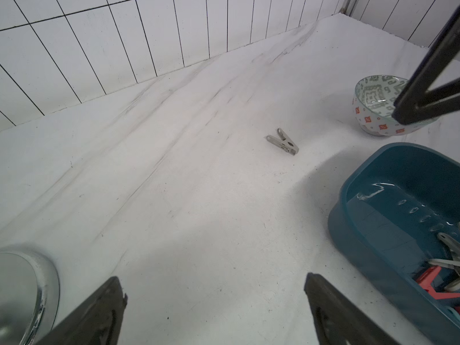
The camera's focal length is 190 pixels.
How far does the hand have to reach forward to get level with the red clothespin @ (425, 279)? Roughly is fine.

0.08m

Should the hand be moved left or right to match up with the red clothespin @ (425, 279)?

Right

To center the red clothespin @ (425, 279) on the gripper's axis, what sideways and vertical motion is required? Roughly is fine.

0.24m to the right; 0.11m down

